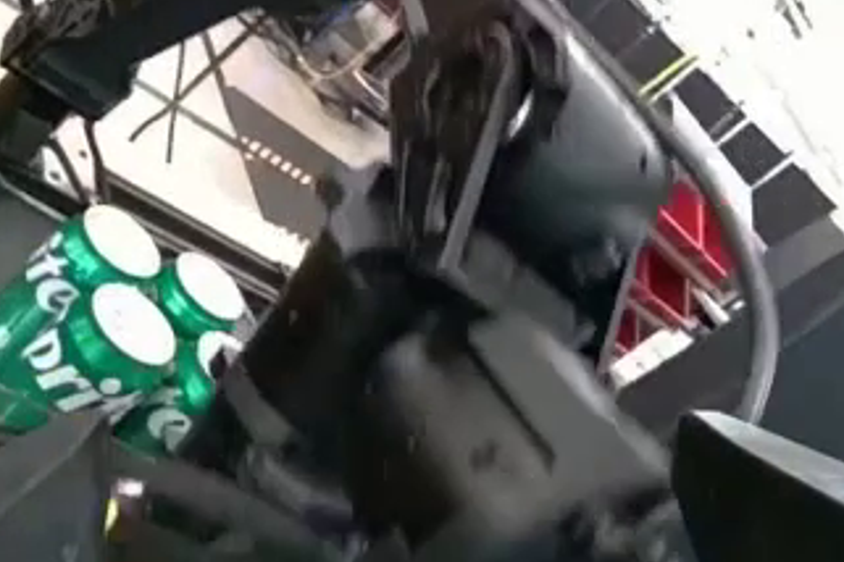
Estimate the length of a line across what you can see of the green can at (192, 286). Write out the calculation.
Physical size: about 5.2 cm
Endpoints: (176, 260), (219, 329)
Size in the image = sqrt((219 - 176)^2 + (329 - 260)^2) = 81 px
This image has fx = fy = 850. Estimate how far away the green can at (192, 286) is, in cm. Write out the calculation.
Distance = focal length * physical size / size in the image = 850 * 5.2 / 81 = 54.6 cm
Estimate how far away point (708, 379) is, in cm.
148.0
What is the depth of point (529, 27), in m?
0.228
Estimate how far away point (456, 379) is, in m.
0.206
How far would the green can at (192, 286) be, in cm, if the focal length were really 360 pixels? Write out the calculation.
Distance = focal length * physical size / size in the image = 360 * 5.2 / 81 = 23.1 cm
